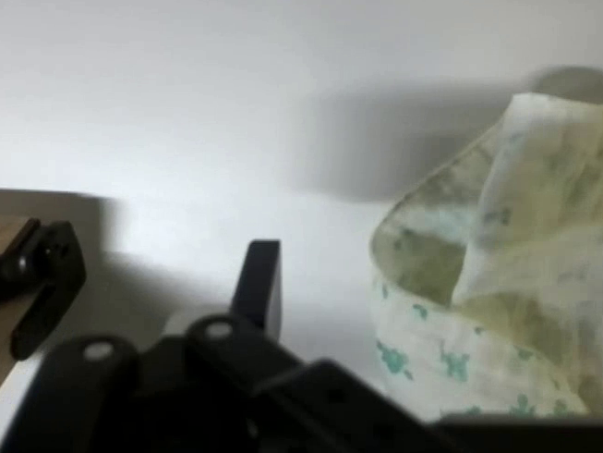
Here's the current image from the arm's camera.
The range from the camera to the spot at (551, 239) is 20.3 centimeters.
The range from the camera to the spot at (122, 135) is 22.4 centimeters.
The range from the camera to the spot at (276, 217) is 22.4 centimeters.
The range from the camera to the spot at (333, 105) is 21.4 centimeters.
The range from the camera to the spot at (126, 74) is 22.0 centimeters.
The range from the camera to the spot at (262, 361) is 10.8 centimeters.
